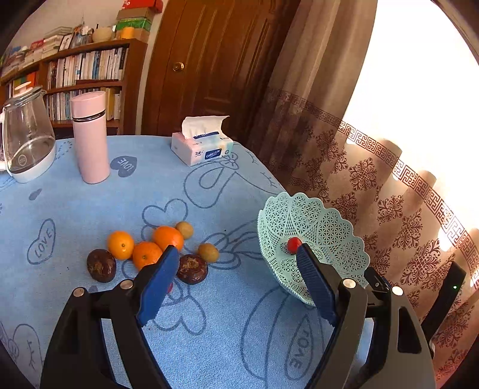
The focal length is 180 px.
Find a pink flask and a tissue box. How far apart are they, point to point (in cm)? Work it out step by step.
Pink flask: pixel (89, 116), depth ≈ 19.3 cm
Tissue box: pixel (210, 146), depth ≈ 39.9 cm
Gap in the image plane ≈ 16.7 cm
Depth gap = 39.9 - 19.3 = 20.6 cm
Distance = sqrt(gap in the image plane^2 + depth gap^2) = sqrt(16.7^2 + 20.6^2) = 26.5 cm
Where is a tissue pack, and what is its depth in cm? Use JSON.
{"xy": [195, 145], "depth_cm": 37.6}
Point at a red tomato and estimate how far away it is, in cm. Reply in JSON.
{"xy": [295, 241], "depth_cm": 27.6}
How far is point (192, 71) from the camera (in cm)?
96.5
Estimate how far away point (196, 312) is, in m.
0.178
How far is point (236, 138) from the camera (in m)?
1.319
